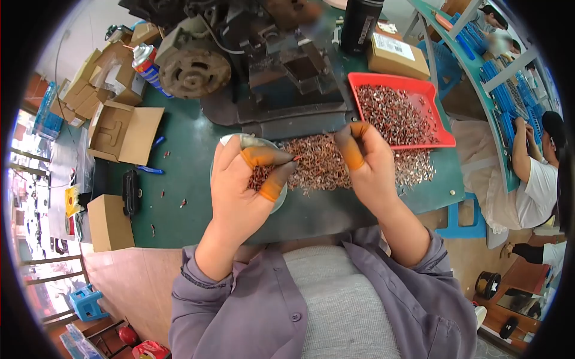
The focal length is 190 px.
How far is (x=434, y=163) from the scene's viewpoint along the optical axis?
317mm

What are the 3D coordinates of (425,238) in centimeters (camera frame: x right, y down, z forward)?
(21.3, 7.7, 23.0)

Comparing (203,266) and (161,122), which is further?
(161,122)

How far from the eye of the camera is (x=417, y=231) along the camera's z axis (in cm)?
22.4

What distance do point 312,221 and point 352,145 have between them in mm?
271

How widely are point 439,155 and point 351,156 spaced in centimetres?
30.1

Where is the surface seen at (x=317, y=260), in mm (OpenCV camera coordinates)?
(43, 116, 288)

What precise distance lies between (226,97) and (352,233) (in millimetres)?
401

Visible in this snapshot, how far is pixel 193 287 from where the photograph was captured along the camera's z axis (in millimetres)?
219

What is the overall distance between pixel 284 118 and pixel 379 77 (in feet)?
0.806

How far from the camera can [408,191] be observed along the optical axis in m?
0.316

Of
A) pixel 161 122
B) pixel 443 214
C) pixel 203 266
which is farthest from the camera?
pixel 443 214

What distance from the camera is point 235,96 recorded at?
31.6 centimetres

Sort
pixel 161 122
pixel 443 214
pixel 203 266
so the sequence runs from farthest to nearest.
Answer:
pixel 443 214
pixel 161 122
pixel 203 266

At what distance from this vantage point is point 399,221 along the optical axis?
0.217m

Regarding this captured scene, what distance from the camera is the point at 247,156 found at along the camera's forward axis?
0.544 ft

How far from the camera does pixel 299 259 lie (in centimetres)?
29.8

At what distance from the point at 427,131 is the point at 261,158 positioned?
15.07 inches

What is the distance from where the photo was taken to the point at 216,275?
0.230m

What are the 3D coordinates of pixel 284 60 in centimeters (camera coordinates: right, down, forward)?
(-1.0, -18.6, 21.6)

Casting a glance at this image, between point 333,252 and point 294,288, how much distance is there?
110 mm
